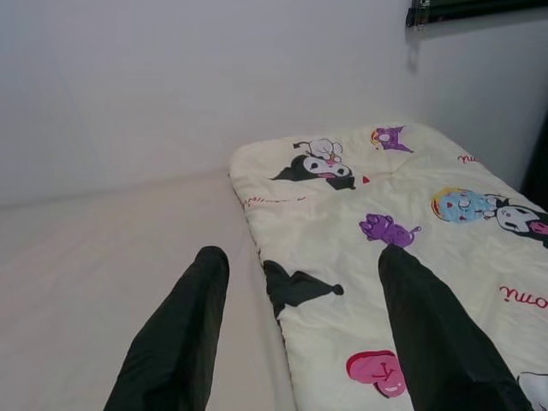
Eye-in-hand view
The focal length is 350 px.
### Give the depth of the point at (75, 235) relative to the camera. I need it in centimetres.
Estimated at 83.0cm.

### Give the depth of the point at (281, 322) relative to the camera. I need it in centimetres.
Estimated at 52.7cm.

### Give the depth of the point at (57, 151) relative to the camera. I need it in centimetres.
Estimated at 89.8cm.

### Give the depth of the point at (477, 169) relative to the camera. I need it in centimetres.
Estimated at 85.2cm.

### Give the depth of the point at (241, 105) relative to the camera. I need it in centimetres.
Estimated at 93.1cm.

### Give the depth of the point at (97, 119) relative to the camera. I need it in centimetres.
Estimated at 87.6cm.

